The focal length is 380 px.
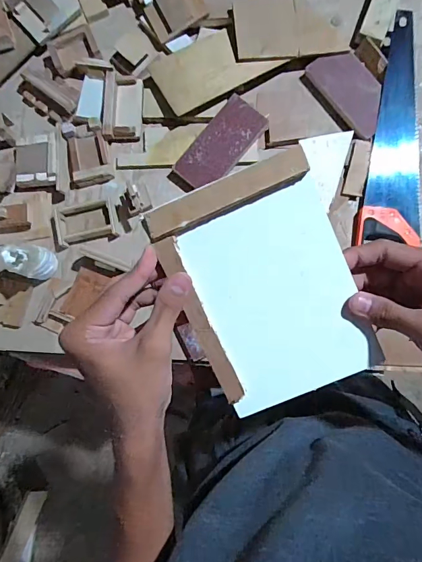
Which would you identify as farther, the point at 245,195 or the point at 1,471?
the point at 1,471

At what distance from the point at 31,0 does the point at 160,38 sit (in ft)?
0.972

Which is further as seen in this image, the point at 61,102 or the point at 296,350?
the point at 61,102

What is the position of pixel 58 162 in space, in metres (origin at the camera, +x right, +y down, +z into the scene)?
(-0.307, -0.238, 0.774)

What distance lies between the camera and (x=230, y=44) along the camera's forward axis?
31.32 inches

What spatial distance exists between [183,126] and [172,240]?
0.577 metres

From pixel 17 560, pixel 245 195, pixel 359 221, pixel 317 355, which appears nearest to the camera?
pixel 245 195

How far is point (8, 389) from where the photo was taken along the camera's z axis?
4.900 feet

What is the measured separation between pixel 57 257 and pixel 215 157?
0.381 m

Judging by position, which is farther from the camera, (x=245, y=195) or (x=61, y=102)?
(x=61, y=102)

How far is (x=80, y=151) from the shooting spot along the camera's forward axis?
0.776 metres

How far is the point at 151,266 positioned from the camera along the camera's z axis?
0.297 meters

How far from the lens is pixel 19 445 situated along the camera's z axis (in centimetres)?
148.4

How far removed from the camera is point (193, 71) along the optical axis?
0.783 metres

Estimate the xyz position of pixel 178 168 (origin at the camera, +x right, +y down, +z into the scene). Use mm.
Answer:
(-64, -225, 766)

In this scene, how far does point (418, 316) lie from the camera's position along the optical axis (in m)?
0.278

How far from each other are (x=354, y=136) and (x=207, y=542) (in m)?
0.725

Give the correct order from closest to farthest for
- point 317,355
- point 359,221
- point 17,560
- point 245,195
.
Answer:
point 245,195 < point 317,355 < point 359,221 < point 17,560

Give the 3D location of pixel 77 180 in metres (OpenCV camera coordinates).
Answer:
(-0.268, -0.202, 0.771)

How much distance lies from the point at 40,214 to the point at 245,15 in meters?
0.577

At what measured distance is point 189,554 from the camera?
0.277m

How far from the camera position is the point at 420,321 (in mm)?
275

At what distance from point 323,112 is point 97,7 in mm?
542
